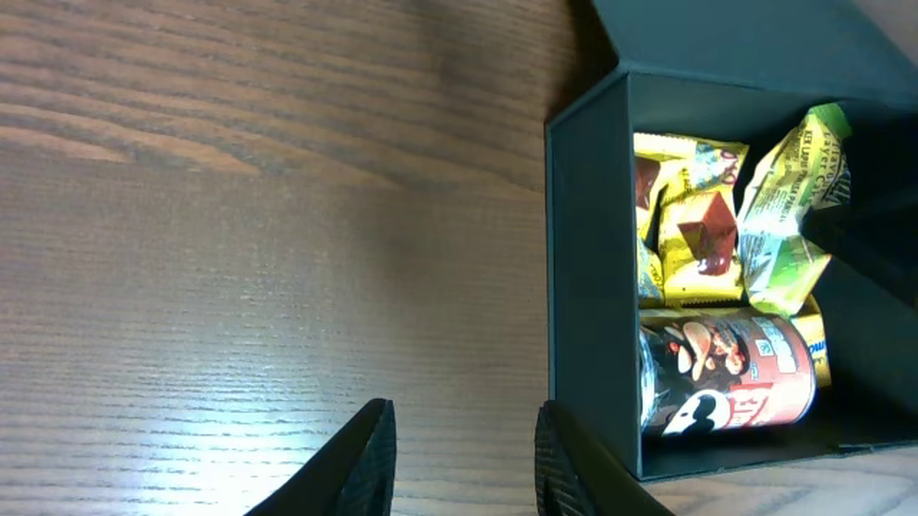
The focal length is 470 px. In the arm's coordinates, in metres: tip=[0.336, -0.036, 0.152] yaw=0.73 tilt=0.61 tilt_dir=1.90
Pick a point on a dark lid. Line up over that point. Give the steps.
Dark lid: at (789, 45)
Spot straight below the gripper: (382, 348)
Gap right in the picture ≈ 0.203 m
Gap up in the picture ≈ 0.164 m
Picture right, in the arm's axes = (cos(yaw), sin(yaw)) = (cos(0.73), sin(0.73)) = (0.745, 0.667)
Picture up, in the arm's axes = (-sin(yaw), cos(yaw)) = (-0.667, 0.745)
Move = gap right × picture right + gap up × picture up = 0.203 × (0.745, 0.667) + 0.164 × (-0.667, 0.745) = (0.042, 0.258) m
Target = tip + move = (0.336, -0.036) + (0.042, 0.258) = (0.378, 0.222) m
Distance to move = √(0.042² + 0.258²) = 0.261 m
Lined up before the move (within 0.02 m)? 0.261 ≥ 0.02, so no
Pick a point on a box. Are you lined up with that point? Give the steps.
Box: at (732, 63)
Spot straight below the gripper: (382, 348)
Gap right in the picture ≈ 0.155 m
Gap up in the picture ≈ 0.142 m
Picture right, in the arm's axes = (cos(yaw), sin(yaw)) = (cos(0.73), sin(0.73)) = (0.745, 0.667)
Picture up, in the arm's axes = (-sin(yaw), cos(yaw)) = (-0.667, 0.745)
Move = gap right × picture right + gap up × picture up = 0.155 × (0.745, 0.667) + 0.142 × (-0.667, 0.745) = (0.021, 0.209) m
Target = tip + move = (0.336, -0.036) + (0.021, 0.209) = (0.357, 0.173) m
Distance to move = √(0.021² + 0.209²) = 0.210 m
Lined up (within 0.02 m)? 0.210 ≥ 0.02, so no
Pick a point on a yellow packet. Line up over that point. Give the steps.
Yellow packet: at (703, 280)
Spot straight below the gripper: (382, 348)
Gap right in the picture ≈ 0.170 m
Gap up in the picture ≈ 0.038 m
Picture right, in the arm's axes = (cos(yaw), sin(yaw)) = (cos(0.73), sin(0.73)) = (0.745, 0.667)
Picture up, in the arm's axes = (-sin(yaw), cos(yaw)) = (-0.667, 0.745)
Move = gap right × picture right + gap up × picture up = 0.170 × (0.745, 0.667) + 0.038 × (-0.667, 0.745) = (0.101, 0.142) m
Target = tip + move = (0.336, -0.036) + (0.101, 0.142) = (0.437, 0.106) m
Distance to move = √(0.101² + 0.142²) = 0.174 m
Lined up before the move (within 0.02 m)? 0.174 ≥ 0.02, so no
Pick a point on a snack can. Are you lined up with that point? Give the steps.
Snack can: at (727, 373)
Spot straight below the gripper: (382, 348)
Gap right in the picture ≈ 0.153 m
Gap up in the picture ≈ -0.007 m
Picture right, in the arm's axes = (cos(yaw), sin(yaw)) = (cos(0.73), sin(0.73)) = (0.745, 0.667)
Picture up, in the arm's axes = (-sin(yaw), cos(yaw)) = (-0.667, 0.745)
Move = gap right × picture right + gap up × picture up = 0.153 × (0.745, 0.667) + (-0.007) × (-0.667, 0.745) = (0.119, 0.097) m
Target = tip + move = (0.336, -0.036) + (0.119, 0.097) = (0.455, 0.061) m
Distance to move = √(0.119² + 0.097²) = 0.154 m
Lined up (within 0.02 m)? 0.154 ≥ 0.02, so no
